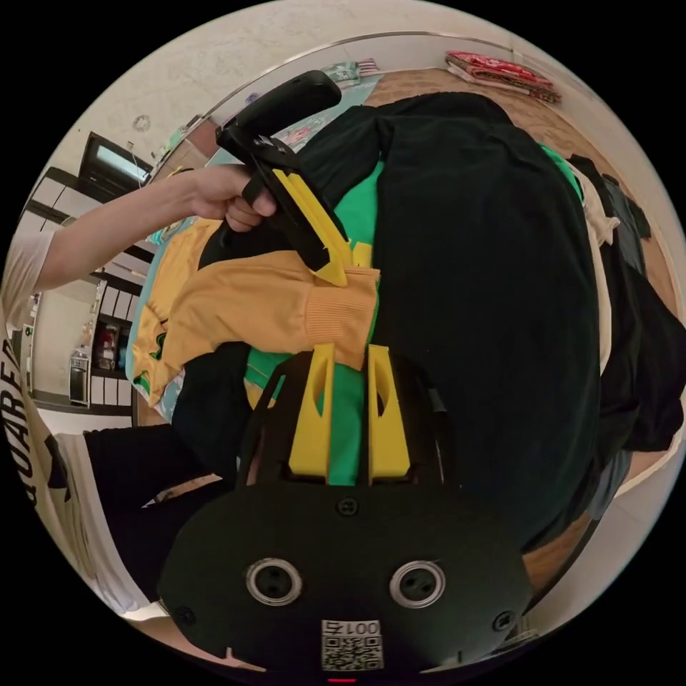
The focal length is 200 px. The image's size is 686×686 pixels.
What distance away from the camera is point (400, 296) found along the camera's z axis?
144 millimetres

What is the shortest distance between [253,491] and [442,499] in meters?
0.06

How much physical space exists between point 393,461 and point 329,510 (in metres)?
0.03

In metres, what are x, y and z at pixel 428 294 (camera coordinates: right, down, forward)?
(0.061, -0.040, 0.137)

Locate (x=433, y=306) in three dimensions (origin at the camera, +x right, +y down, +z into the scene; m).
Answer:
(0.063, -0.030, 0.134)

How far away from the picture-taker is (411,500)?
4.5cm

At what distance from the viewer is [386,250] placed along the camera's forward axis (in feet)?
0.52

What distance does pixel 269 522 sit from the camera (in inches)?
1.53

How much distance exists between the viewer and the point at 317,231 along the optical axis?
4.47 inches

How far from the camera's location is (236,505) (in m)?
0.04

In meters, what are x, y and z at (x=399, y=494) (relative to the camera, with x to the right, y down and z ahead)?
(0.015, 0.041, 0.047)

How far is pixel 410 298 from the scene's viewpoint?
141 millimetres

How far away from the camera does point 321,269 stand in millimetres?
128

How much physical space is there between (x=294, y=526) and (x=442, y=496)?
42 mm

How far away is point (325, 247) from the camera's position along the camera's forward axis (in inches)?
4.64
